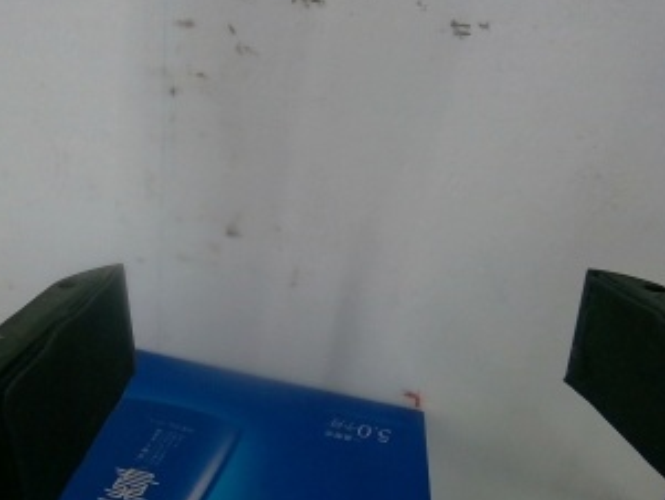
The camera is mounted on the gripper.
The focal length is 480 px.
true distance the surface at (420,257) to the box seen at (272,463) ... 12.1 centimeters
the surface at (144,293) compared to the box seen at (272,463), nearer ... The box seen at (272,463)
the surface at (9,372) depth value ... 5.8 centimeters
